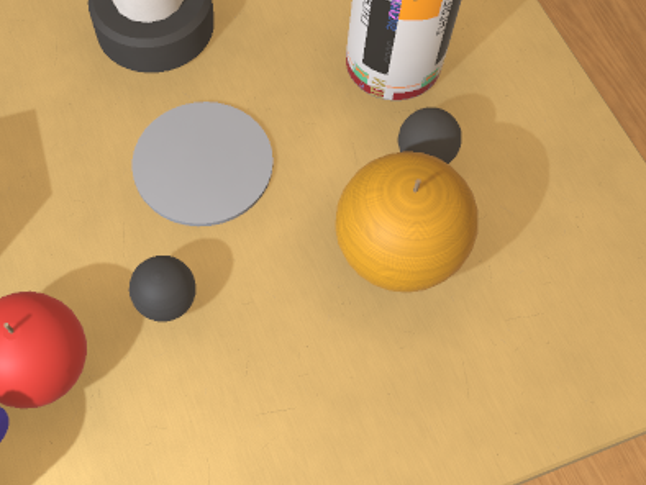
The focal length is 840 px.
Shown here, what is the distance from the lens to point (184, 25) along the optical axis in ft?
1.840

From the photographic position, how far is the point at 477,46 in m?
0.607

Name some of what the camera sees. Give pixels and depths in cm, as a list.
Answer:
- coaster (202, 164): 55.1 cm

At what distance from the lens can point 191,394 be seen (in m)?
0.487

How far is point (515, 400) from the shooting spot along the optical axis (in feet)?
1.628

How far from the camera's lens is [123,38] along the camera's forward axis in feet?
1.823

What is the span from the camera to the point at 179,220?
20.95 inches

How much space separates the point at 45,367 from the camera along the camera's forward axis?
1.431 feet
